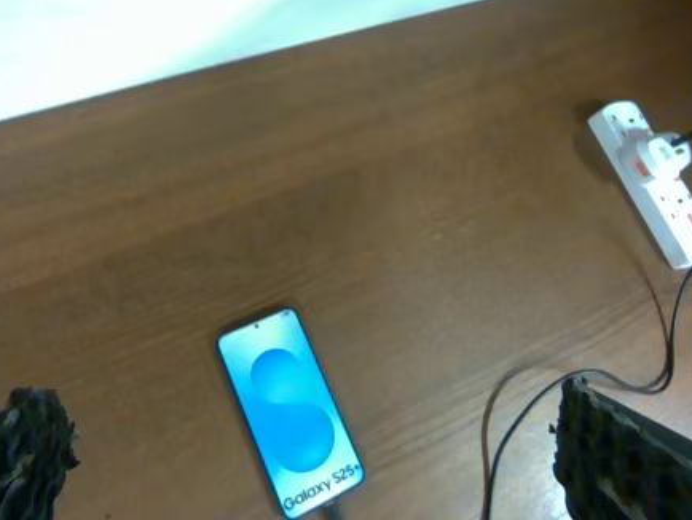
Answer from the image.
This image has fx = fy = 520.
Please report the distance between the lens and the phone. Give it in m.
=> 0.436 m
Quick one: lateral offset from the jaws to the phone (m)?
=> left 0.026 m
